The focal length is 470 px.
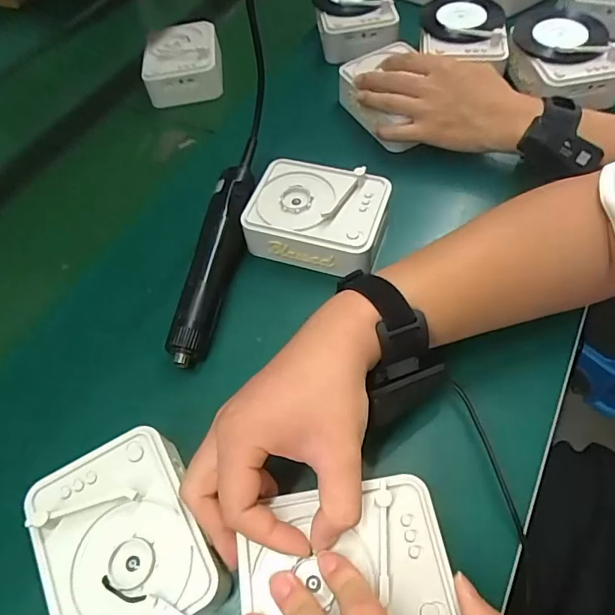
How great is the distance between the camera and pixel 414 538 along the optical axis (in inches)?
11.52

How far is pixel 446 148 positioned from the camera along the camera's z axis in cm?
50.4

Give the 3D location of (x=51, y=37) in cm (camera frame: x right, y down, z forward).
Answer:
(-42.1, -44.3, 77.7)

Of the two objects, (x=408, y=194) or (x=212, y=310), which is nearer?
(x=212, y=310)

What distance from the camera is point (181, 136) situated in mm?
591

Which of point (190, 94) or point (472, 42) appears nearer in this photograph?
point (472, 42)

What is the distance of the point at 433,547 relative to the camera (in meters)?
0.291

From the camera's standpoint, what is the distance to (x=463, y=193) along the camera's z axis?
0.516 metres

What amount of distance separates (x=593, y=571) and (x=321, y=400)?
11.94 inches

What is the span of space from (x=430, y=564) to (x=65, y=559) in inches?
8.91

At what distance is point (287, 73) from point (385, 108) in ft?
0.477

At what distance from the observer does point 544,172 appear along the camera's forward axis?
466 mm

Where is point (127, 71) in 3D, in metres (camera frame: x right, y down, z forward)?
(-0.231, -0.303, 0.608)

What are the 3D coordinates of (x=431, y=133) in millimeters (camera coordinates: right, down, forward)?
(130, -182, 495)

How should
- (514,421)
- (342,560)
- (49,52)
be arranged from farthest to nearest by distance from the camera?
(49,52) > (514,421) > (342,560)

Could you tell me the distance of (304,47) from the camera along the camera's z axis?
0.612 meters

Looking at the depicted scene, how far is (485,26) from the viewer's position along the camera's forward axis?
1.812ft

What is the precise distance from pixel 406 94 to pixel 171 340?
34.2 centimetres

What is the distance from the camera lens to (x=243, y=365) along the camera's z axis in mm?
406

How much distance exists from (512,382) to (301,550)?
0.710 feet

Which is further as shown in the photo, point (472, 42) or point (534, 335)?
point (472, 42)

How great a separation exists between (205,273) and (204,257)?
1.7cm

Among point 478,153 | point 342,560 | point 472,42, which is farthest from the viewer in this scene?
point 472,42
